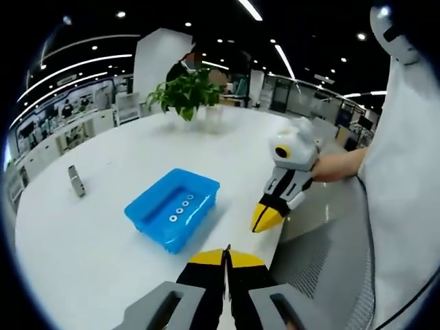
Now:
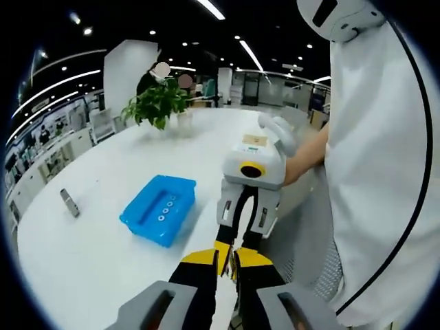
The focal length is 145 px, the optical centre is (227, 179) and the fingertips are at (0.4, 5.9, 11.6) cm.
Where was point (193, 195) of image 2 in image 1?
[213, 198]
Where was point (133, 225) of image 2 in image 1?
[138, 222]
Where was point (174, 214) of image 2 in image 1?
[189, 217]
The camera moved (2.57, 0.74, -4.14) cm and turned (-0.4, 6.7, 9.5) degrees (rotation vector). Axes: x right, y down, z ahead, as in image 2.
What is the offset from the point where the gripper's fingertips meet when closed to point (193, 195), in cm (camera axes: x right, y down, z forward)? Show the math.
Same point in image 1: (213, 198)
Lens distortion: small
With the camera's turn undone = (213, 198) rotated by (0.4, -6.7, -9.5) degrees = (199, 201)
Parallax in x = 199 - 193 = 6 px, too small to triangulate
Estimated depth: about 34.6 cm
Right of the camera: about -8.4 cm
Down from the camera: about 4.0 cm
Offset = (right, down, depth) - fingertips = (-8.4, 4.0, 34.6) - (0.4, 5.9, 11.6) = (-8.8, -1.9, 23.0) cm
Would closing now pinch that exact spot? no
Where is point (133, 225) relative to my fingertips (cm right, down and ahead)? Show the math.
Same point in image 1: (138, 222)
Lens distortion: significant, but it mostly cancels in the depth
With the camera's turn undone = (138, 222) rotated by (0.4, -6.7, -9.5) degrees = (122, 241)
Parallax in y = 241 - 225 = 16 px
Pixels from centre = 241 - 179 = 62 px
Depth = (focal length * move down - pixels from centre * move ahead) / parallax = (145 * 0.74 - 62 * (-4.14)) / 16 = (107.3 - (-256.68)) / 16 = 363.98 / 16 = 22.7 cm
Right of the camera: about -18.4 cm
Down from the camera: about 9.0 cm
Offset = (right, down, depth) - fingertips = (-18.4, 9.0, 22.7) - (0.4, 5.9, 11.6) = (-18.8, 3.1, 11.1) cm
Would closing now pinch that exact spot? no
